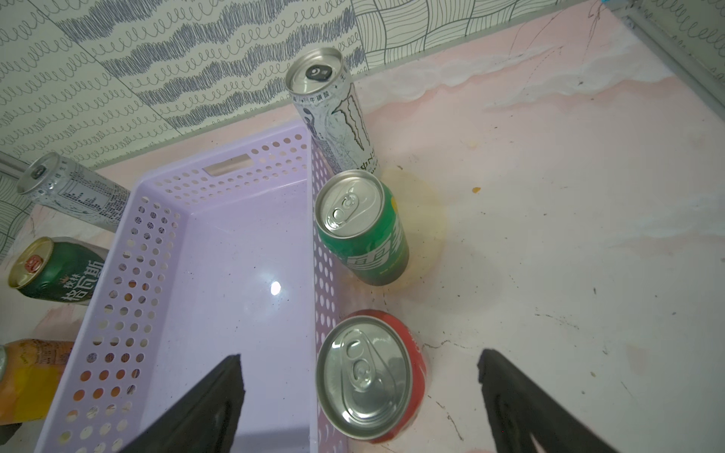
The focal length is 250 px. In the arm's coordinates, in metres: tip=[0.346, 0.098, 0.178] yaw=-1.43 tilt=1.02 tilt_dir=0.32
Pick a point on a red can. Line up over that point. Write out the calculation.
Red can: pixel (368, 376)
Where the gripper would land: (385, 371)
Gap right in the image ≈ -0.008 m
Gap up in the image ≈ -0.003 m
Image right, in the arm's axes = (cos(yaw), sin(yaw)) = (cos(-1.43), sin(-1.43)) = (0.140, -0.990)
Image up, in the arm's axes = (-sin(yaw), cos(yaw)) = (0.990, 0.140)
Move = gap right × image right + gap up × image up = -0.008 × (0.140, -0.990) + (-0.003) × (0.990, 0.140) = (-0.004, 0.007) m
Goal = tip + move = (0.346, 0.098) + (-0.004, 0.007) = (0.342, 0.105) m
Length of the move = √((-0.004)² + 0.007²) = 0.008 m
Lined up already (within 0.02 m)? 0.008 < 0.02, so yes
